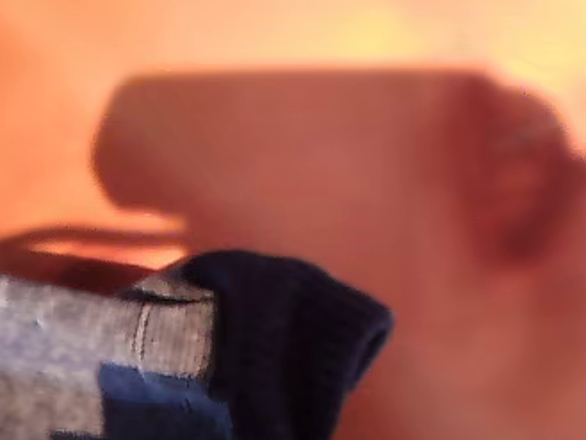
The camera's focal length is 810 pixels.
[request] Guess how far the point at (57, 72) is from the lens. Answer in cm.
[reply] 17.5 centimetres
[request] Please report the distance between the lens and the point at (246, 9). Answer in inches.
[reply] 6.7 inches
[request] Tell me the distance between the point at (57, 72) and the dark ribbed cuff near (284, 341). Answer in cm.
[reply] 9.1 centimetres
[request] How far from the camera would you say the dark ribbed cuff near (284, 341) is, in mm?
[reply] 115 millimetres
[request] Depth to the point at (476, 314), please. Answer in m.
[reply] 0.157 metres
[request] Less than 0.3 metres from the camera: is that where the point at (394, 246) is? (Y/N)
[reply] Y
